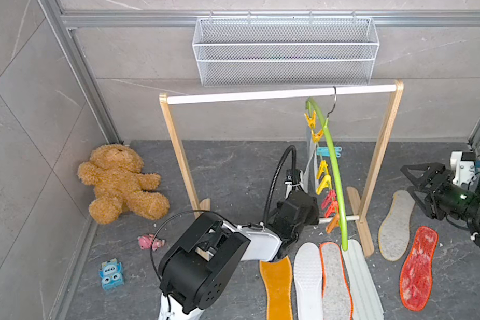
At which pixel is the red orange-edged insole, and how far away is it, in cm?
(417, 271), 94.6 cm
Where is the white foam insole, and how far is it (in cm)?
(310, 291), 90.8 cm
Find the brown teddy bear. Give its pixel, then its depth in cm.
(116, 179), 102.1 cm
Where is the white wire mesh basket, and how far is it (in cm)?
(350, 57), 89.6 cm
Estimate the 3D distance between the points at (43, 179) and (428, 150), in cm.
109.9
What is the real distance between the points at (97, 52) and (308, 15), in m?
0.57
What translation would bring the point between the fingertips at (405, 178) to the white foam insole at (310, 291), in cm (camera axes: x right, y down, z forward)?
-20.2, 27.3, 8.0
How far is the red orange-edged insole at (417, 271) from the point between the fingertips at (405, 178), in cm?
27.2
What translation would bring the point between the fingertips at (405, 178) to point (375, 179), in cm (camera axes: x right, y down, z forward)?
-5.2, 0.3, 5.1
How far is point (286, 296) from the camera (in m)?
0.89
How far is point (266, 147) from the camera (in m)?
1.22
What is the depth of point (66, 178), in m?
0.98
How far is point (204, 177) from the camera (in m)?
1.14
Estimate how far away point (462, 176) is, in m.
0.76
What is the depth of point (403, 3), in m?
0.92
